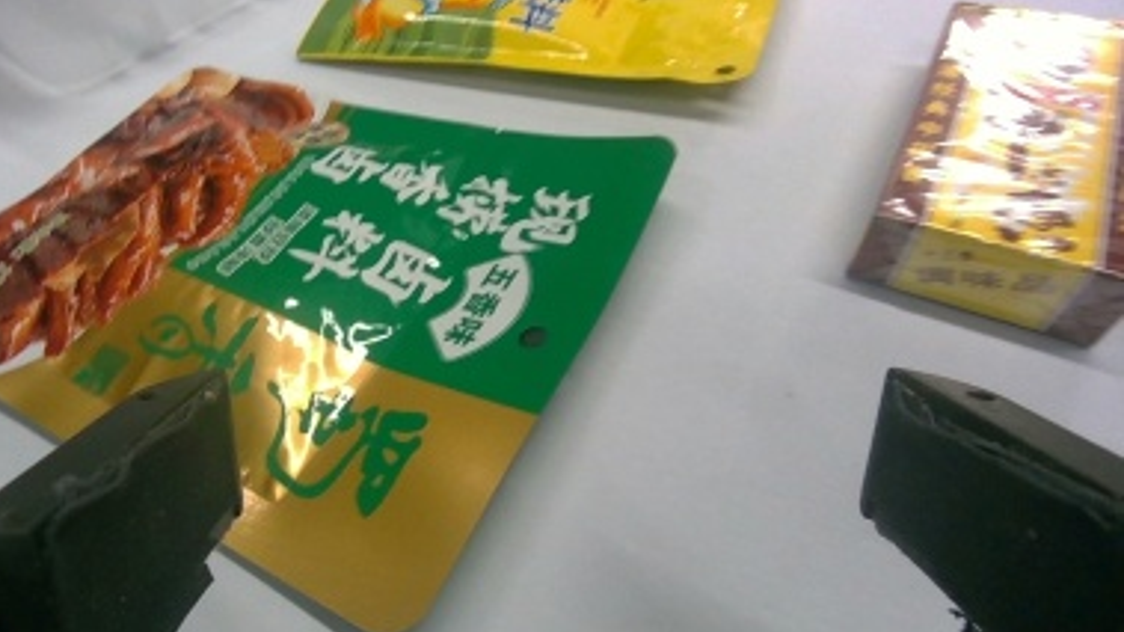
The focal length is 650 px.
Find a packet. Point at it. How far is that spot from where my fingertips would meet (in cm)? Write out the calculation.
Where the fingertips would meet: pixel (544, 402), depth ≈ 11.2 cm
Packet: pixel (615, 37), depth ≈ 25.3 cm
Forward = object depth - fingertip depth = 25.3 - 11.2 = 14.1 cm
Right of the fingertips ≈ 3.9 cm
Down from the fingertips ≈ -13.4 cm
Total distance = sqrt(forward^2 + right^2 + down^2) = sqrt(14.1^2 + 3.9^2 + (-13.4)^2) = 19.8 cm
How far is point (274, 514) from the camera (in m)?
0.155
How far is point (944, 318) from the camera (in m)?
0.172
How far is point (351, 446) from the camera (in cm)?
16.2
